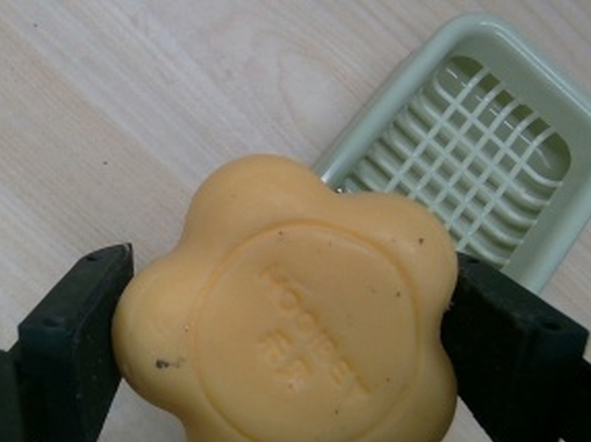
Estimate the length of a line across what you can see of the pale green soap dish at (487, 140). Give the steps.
Physical span ≈ 9.3 cm
Edges: (384, 82), (586, 221)
Span in the image = √((586 − 384)² + (221 − 82)²) = 245 px
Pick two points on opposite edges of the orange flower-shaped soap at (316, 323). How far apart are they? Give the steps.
Physical span ≈ 5.6 cm
Edges: (116, 323), (439, 323)
Span in the image = 439 − 116 = 323 px
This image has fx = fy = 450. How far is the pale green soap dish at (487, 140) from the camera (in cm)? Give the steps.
Depth = focal length × physical span / span in the image = 450 × 9.3 / 245 = 17.1 cm
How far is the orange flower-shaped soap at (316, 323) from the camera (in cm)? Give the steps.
Depth = focal length × physical span / span in the image = 450 × 5.6 / 323 = 7.8 cm
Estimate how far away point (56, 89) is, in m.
0.170
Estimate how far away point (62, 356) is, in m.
0.067
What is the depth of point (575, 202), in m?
0.168
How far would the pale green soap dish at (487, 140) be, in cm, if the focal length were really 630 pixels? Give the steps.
Depth = focal length × physical span / span in the image = 630 × 9.3 / 245 = 23.9 cm
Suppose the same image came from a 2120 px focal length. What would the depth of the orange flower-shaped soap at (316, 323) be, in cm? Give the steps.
Depth = focal length × physical span / span in the image = 2120 × 5.6 / 323 = 36.8 cm
